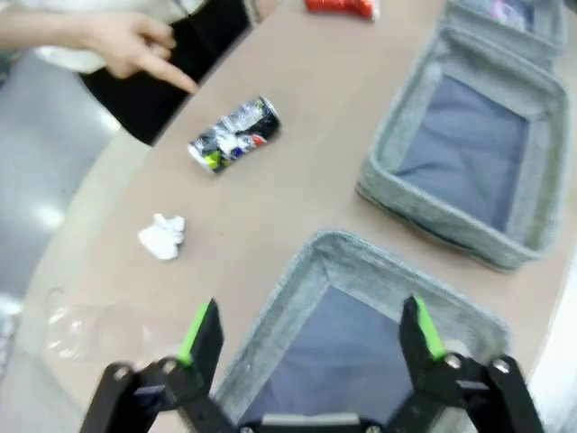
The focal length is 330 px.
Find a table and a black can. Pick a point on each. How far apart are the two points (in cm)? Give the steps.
Table: at (297, 181), depth ≈ 39.9 cm
Black can: at (235, 135), depth ≈ 39.1 cm
Offset across the image ≈ 9.6 cm
Depth offset = 39.9 - 39.1 = 0.8 cm
Straight-line distance = √(offset across the image² + depth offset²) = √(9.6² + 0.8²) = 9.6 cm
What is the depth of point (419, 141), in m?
0.39
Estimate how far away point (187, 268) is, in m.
0.38
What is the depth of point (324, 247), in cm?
30.9
